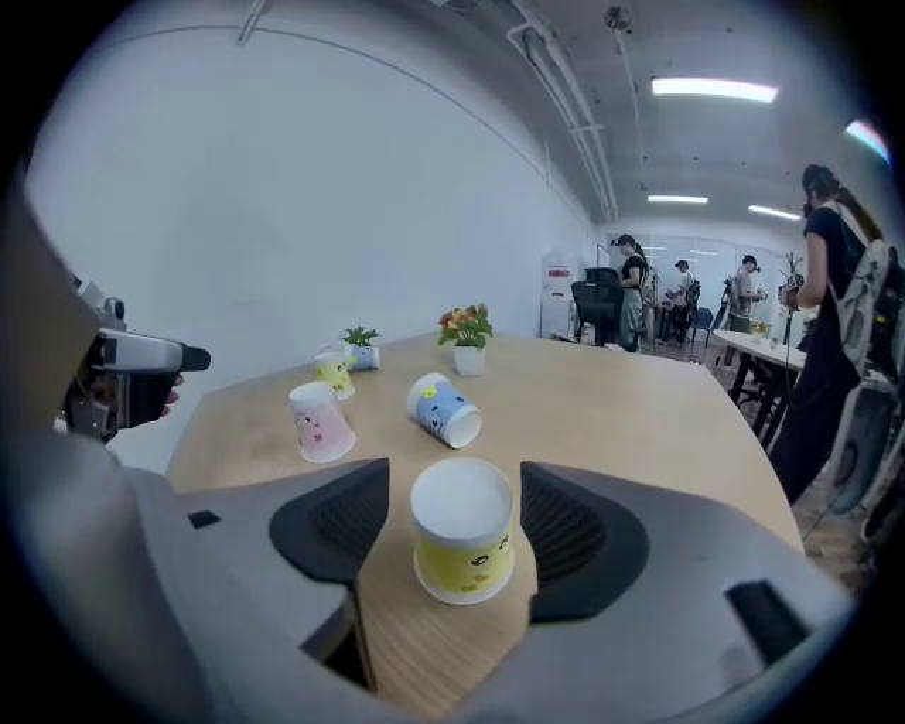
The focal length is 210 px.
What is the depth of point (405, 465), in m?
0.224
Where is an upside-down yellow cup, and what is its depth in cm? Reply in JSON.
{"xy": [461, 530], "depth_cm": 7.2}
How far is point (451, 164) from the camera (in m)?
0.934
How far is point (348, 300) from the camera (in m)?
0.712
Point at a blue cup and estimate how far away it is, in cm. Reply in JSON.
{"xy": [443, 409], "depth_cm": 24.5}
